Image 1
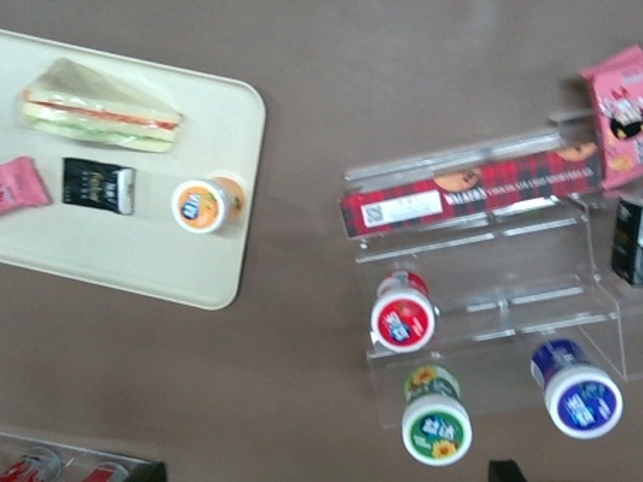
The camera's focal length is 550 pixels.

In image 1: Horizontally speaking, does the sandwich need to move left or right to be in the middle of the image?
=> right
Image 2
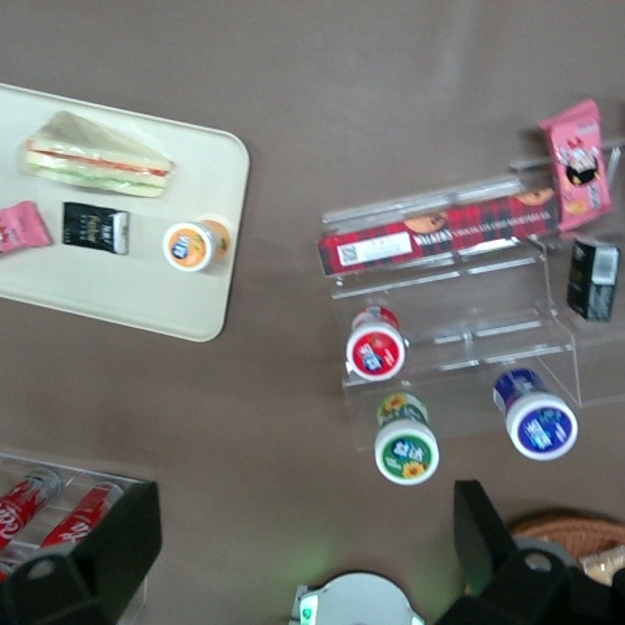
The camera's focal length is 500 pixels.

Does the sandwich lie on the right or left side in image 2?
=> left
